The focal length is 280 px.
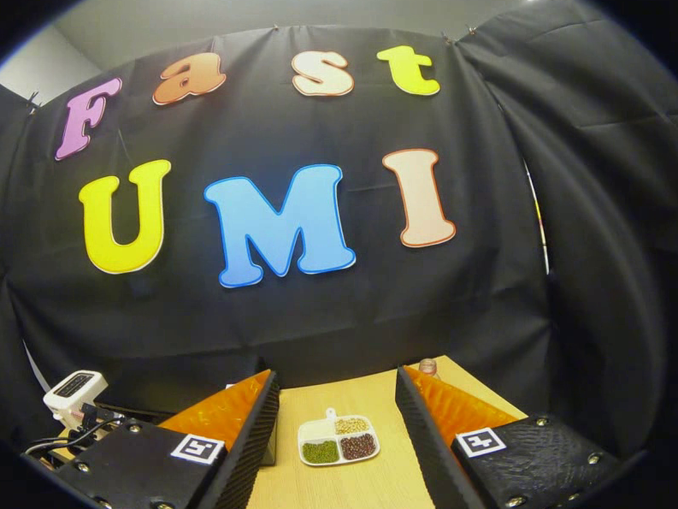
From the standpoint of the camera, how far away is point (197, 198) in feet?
1.895

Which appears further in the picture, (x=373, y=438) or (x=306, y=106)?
(x=306, y=106)

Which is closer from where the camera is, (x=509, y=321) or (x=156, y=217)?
(x=156, y=217)

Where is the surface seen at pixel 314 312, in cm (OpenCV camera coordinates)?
(-6.0, 16.2, 65.3)

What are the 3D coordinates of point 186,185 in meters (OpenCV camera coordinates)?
(-0.366, -0.193, 0.568)

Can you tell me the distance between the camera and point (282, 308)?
638mm

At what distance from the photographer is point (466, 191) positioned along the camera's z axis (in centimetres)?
69.3

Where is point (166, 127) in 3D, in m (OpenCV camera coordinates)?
(-0.453, -0.389, 0.542)

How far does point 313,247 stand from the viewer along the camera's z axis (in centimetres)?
63.6

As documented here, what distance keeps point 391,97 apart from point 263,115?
1.179 ft

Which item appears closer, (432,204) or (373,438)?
(373,438)

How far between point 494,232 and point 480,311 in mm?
270

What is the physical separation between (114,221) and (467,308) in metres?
1.019

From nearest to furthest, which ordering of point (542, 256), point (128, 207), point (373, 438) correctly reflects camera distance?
point (373, 438) → point (128, 207) → point (542, 256)

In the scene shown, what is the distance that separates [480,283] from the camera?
0.721 metres

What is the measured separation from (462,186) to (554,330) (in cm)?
65.2

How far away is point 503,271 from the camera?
0.712 meters

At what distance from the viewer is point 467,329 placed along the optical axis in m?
0.727

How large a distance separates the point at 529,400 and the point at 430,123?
45.47 inches

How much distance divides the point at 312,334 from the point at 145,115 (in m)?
0.835

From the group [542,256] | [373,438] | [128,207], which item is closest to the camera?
[373,438]

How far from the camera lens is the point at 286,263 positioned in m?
0.627

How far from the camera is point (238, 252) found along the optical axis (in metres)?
0.604
